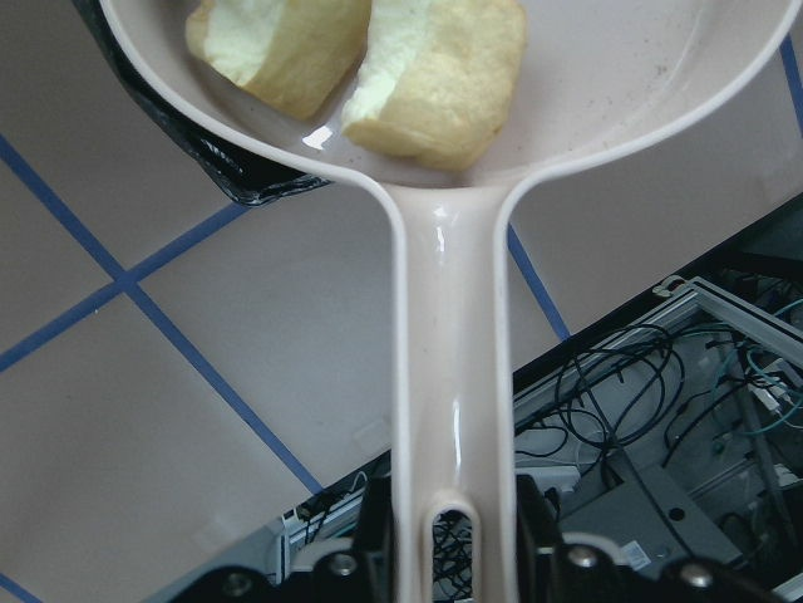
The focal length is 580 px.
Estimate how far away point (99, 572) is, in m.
0.47
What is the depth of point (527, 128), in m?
0.20
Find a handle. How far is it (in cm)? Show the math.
Location: (453, 421)
Edges: (398, 395), (511, 393)
Apparent size = √((511 − 398)² + (395 − 393)²) = 113 px
True size ≈ 2.6 cm
Depth = focal length × true size / apparent size = 580 × 2.6 / 113 = 13.3 cm
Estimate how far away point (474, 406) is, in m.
0.14
